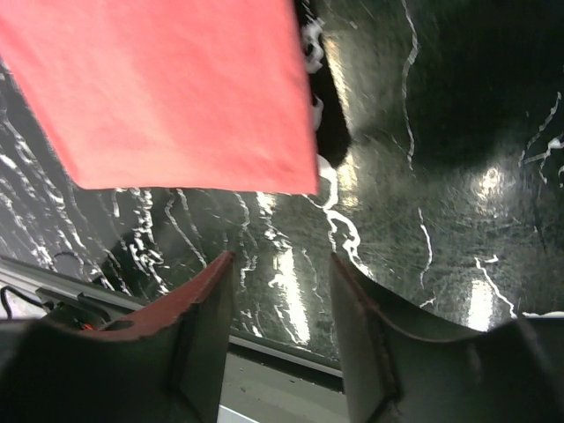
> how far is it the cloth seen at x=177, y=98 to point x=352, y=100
approximately 96 mm
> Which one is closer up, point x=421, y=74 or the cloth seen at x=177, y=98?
point x=421, y=74
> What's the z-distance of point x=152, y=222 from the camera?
approximately 310 mm
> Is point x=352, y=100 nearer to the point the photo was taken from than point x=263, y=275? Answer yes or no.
yes
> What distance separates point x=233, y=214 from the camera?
approximately 252 mm
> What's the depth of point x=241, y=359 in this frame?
approximately 360 mm
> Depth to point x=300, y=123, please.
approximately 166 mm
